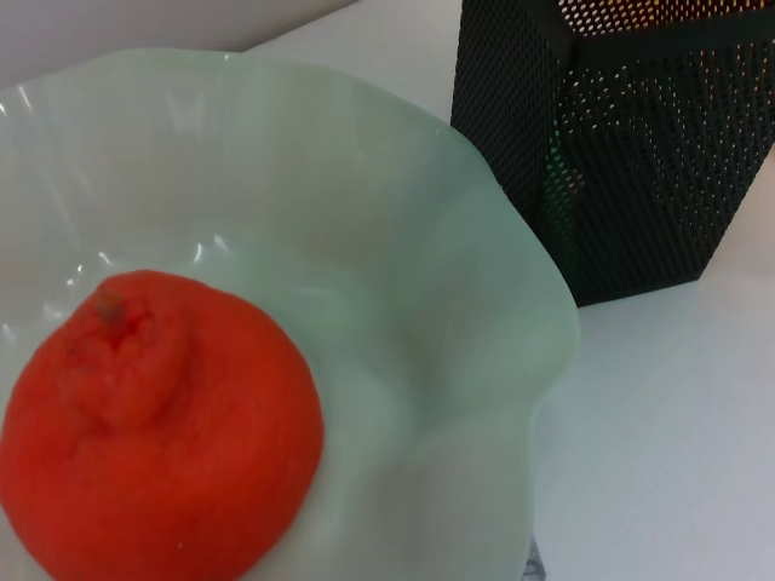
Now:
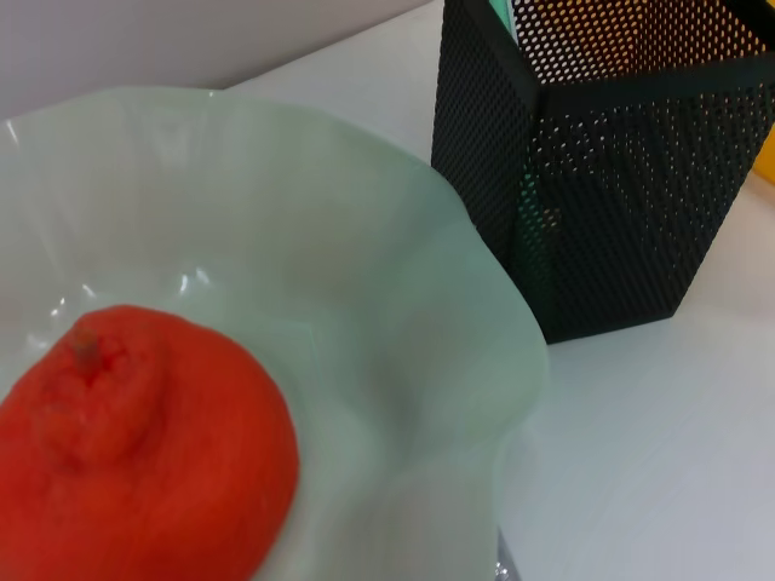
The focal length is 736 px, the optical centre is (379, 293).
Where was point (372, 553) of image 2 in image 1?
[399, 517]
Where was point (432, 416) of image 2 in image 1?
[459, 380]
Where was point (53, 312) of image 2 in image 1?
[69, 282]
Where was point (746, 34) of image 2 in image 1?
out of view
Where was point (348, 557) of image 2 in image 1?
[374, 521]
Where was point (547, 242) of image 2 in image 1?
[575, 202]
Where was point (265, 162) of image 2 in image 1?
[283, 125]
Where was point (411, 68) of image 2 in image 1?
[427, 29]
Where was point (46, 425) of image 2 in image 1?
[73, 389]
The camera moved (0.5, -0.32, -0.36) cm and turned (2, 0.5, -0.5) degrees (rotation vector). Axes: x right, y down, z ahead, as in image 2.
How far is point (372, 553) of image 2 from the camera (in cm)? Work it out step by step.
Same point in image 1: (399, 517)
Lens distortion: small
Corrected for the turn = (399, 517) rotated by (-2, -0.5, 0.5) degrees = (391, 545)
Parallax in x = 391 - 372 = 19 px
Pixels from centre = 391 - 379 = 12 px
Depth = (focal length × move right - pixels from centre × move ahead) / parallax = (736 × 0.5 - 12 × (-0.36)) / 19 = (368 - (-4.32)) / 19 = 372.32 / 19 = 19.6 cm
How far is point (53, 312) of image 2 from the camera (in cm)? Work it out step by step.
Same point in image 1: (69, 282)
Lens distortion: small
Corrected for the turn = (69, 282) rotated by (-2, -0.5, 0.5) degrees = (61, 305)
Parallax in x = 61 - 53 = 8 px, too small to triangulate
Depth by eye ≈ 25.8 cm
